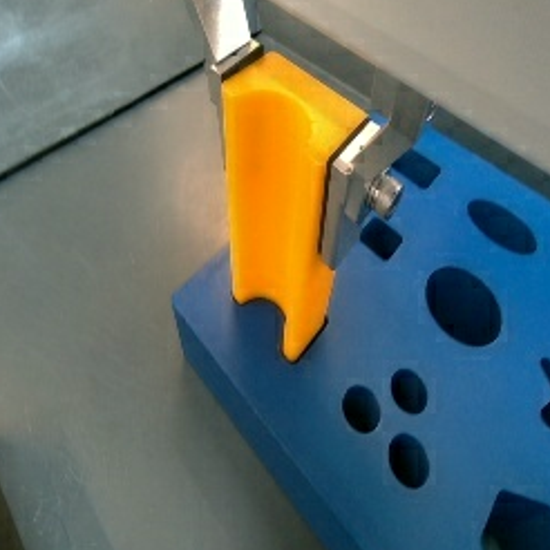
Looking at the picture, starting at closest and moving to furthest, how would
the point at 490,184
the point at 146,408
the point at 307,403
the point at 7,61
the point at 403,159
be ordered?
1. the point at 307,403
2. the point at 146,408
3. the point at 490,184
4. the point at 403,159
5. the point at 7,61

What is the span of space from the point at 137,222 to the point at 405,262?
212mm

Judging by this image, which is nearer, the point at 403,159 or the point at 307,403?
the point at 307,403

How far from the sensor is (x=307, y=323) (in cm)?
16.1

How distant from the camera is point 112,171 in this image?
32.1 cm

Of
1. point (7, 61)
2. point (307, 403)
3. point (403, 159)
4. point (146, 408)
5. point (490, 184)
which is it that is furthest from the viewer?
point (7, 61)

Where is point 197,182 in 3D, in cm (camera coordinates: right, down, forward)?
(-7.0, -6.4, 31.7)

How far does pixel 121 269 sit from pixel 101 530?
0.137 m

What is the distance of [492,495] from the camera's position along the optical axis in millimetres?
152

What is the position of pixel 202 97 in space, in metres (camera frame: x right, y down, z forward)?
(-0.081, -0.149, 0.385)

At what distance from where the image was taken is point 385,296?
0.662 feet

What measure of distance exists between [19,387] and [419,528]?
236mm

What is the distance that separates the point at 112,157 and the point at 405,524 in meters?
0.323

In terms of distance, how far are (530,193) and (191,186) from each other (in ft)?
0.877

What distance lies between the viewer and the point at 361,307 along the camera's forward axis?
0.647 ft

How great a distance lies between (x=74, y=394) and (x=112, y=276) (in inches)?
2.84

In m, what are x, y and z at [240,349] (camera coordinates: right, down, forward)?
(-0.018, 0.029, 0.182)

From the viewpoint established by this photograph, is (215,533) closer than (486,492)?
No

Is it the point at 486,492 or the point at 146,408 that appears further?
the point at 146,408

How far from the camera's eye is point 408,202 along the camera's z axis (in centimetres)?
24.1

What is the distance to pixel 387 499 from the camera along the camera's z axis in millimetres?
150

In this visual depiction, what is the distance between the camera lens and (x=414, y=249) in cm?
22.0

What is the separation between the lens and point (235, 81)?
12.3 centimetres
